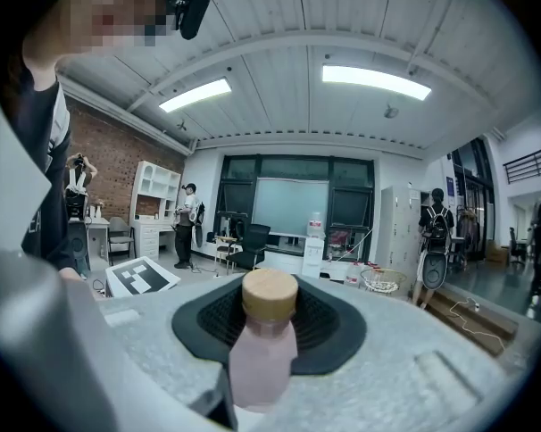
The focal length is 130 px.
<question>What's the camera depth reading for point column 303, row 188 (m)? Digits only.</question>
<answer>2.70</answer>
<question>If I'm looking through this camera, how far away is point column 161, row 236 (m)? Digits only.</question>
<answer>2.65</answer>
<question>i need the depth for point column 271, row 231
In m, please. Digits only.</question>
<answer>2.83</answer>
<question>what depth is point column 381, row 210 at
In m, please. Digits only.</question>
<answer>1.97</answer>
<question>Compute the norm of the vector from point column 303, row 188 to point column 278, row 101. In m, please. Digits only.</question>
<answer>1.68</answer>
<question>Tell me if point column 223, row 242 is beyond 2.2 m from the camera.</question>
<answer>Yep</answer>
